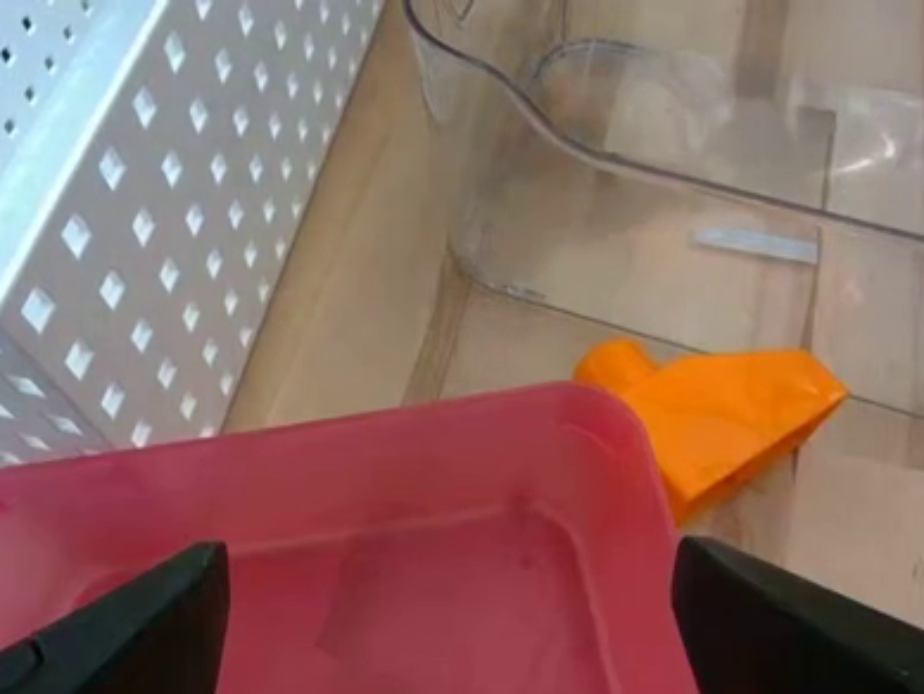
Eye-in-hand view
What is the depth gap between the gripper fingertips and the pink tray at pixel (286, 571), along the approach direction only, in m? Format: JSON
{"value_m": 0.121}

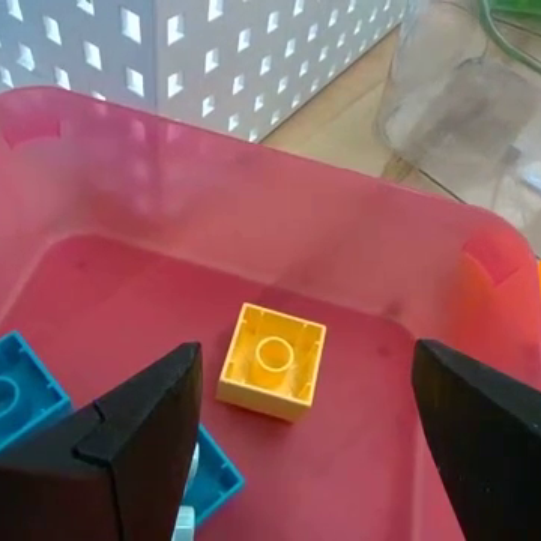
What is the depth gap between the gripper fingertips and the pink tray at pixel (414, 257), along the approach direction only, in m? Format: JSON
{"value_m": 0.083}

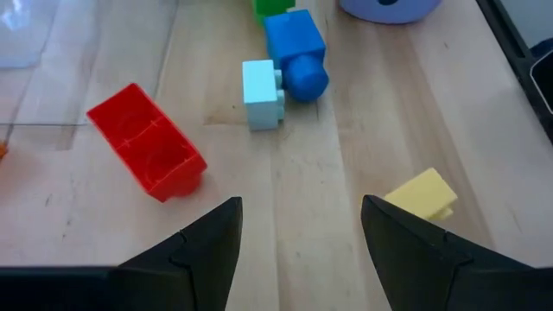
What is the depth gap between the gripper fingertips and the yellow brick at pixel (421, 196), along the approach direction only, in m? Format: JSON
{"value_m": 0.025}

